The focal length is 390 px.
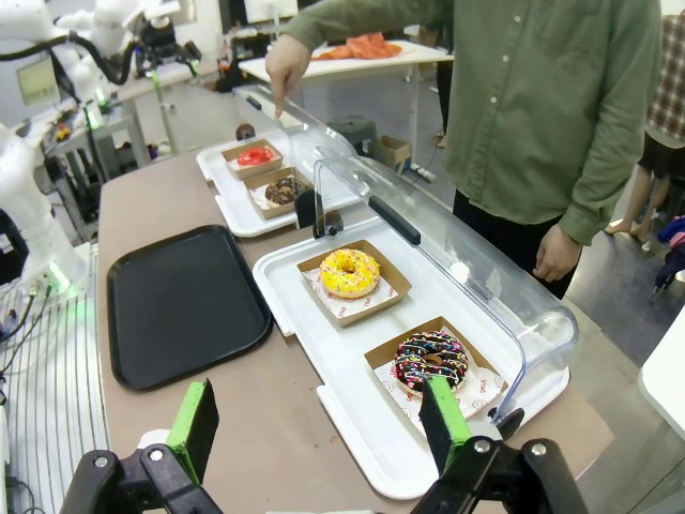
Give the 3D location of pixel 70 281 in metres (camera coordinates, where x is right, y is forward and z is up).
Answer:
(-0.731, 0.858, -0.044)

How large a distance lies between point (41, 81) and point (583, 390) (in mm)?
3595

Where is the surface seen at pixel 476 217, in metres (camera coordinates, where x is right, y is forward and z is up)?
(0.299, 0.829, 0.105)

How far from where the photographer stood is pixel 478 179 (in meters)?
0.701

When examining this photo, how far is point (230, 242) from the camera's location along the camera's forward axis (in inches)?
28.68

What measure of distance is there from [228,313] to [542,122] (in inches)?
23.10

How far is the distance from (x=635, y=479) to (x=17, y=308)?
6.428 feet

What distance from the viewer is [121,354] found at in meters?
0.537

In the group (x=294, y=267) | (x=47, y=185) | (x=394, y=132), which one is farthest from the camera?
(x=394, y=132)

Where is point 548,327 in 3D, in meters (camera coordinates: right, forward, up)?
(0.203, 0.344, -0.062)

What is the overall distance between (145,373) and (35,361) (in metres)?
0.427

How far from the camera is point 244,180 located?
890 mm

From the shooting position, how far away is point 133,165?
2204 mm

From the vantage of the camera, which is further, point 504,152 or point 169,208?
point 169,208

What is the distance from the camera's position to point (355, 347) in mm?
531

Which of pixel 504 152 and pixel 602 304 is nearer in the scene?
pixel 504 152

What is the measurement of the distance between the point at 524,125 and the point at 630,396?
1.217 meters

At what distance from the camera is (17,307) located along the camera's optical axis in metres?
0.787

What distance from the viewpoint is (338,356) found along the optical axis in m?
0.520

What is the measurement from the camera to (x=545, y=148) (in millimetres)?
554

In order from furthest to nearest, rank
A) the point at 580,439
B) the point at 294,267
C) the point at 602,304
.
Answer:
the point at 602,304
the point at 294,267
the point at 580,439

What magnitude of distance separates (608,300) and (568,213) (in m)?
1.347

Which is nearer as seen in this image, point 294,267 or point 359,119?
point 294,267
